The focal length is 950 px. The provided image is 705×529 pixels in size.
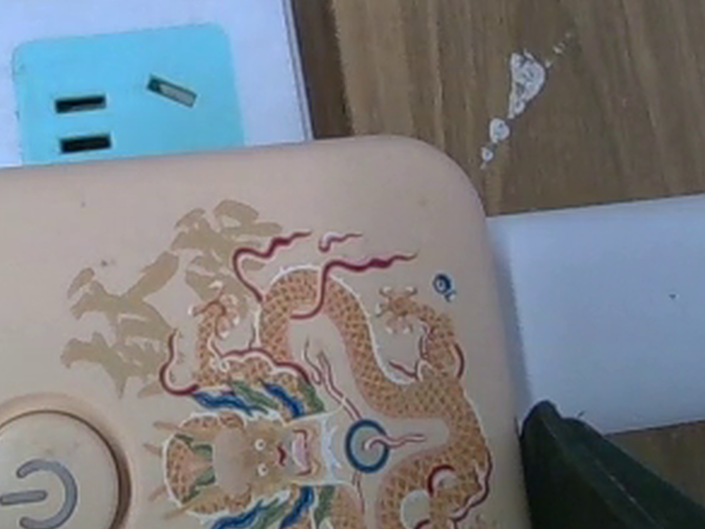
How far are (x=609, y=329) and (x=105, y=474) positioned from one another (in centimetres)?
6.0

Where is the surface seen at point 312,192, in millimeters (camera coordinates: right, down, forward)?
(-4, -7, 87)

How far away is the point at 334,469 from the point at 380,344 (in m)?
0.012

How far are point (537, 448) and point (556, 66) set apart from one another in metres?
0.121

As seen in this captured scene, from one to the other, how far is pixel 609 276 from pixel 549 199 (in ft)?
0.265

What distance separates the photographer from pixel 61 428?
78 millimetres

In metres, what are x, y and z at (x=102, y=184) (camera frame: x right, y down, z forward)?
(-0.022, -0.007, 0.082)

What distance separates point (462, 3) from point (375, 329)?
4.75 inches

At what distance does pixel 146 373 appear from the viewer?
8.1 cm

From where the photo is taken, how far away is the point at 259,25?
0.147 meters

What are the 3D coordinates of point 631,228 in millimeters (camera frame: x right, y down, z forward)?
(32, -5, 114)

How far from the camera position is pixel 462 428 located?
8.8 centimetres

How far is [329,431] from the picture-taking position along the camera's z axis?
0.085 metres

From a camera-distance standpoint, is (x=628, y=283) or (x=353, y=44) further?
(x=353, y=44)

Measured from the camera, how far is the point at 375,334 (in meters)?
0.087

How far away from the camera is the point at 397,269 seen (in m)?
0.088

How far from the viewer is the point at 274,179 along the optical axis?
8.6 cm

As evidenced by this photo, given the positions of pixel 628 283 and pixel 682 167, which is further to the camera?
pixel 682 167

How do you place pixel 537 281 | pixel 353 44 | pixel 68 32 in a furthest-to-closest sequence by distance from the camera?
pixel 353 44 → pixel 68 32 → pixel 537 281

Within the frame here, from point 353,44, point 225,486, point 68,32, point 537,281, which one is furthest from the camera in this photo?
point 353,44

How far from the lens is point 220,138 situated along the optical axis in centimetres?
14.4

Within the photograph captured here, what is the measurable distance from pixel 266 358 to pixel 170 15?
79 millimetres

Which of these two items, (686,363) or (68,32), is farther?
(68,32)
